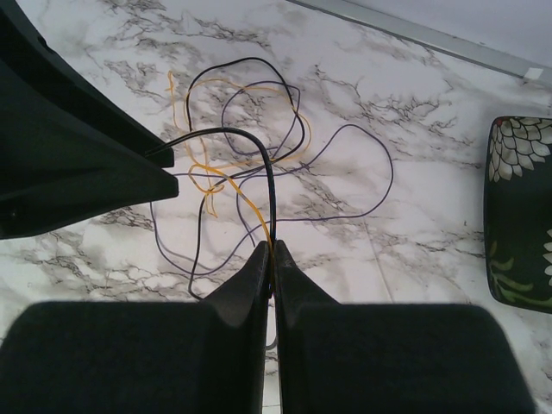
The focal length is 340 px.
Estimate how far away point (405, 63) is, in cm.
39.2
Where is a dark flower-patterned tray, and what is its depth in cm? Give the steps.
Pixel: (518, 177)
Opposite edges: (517, 116), (517, 306)
Span in the image = 306 - 116 = 190 px
Physical span ≈ 19.1 cm
Depth = focal length × physical span / span in the image = 340 × 19.1 / 190 = 34.2 cm
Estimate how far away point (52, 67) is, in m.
0.147
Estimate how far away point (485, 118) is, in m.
0.376
